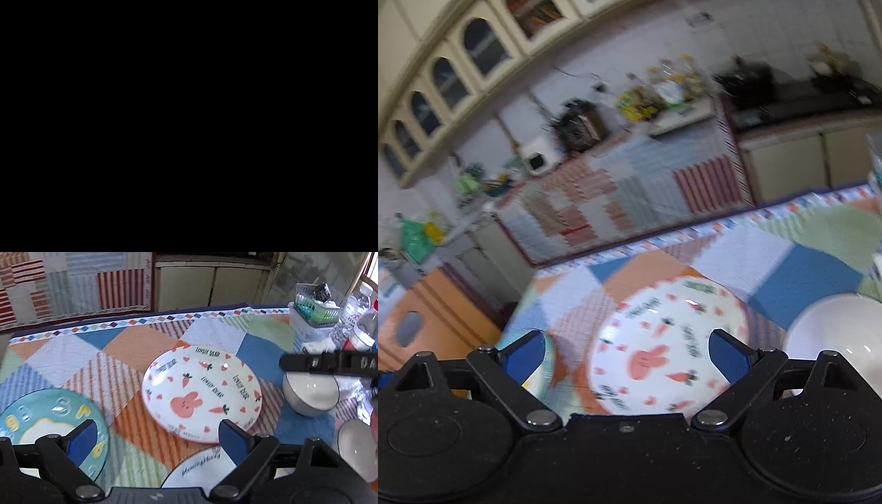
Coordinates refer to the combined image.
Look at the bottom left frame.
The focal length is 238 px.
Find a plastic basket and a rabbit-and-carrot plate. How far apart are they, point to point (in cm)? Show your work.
Plastic basket: pixel (314, 309), depth ≈ 45.8 cm
Rabbit-and-carrot plate: pixel (202, 394), depth ≈ 40.2 cm
Offset across the image ≈ 34.9 cm
Depth offset = 45.8 − 40.2 = 5.6 cm
Total distance = √(offset across the image² + depth offset²) = √(34.9² + 5.6²) = 35.3 cm
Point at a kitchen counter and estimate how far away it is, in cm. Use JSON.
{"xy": [42, 277], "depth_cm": 106.0}
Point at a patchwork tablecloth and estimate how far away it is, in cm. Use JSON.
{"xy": [118, 350], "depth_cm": 48.3}
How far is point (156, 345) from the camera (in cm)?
49.5
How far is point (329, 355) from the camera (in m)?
0.157
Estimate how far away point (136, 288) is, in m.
1.242
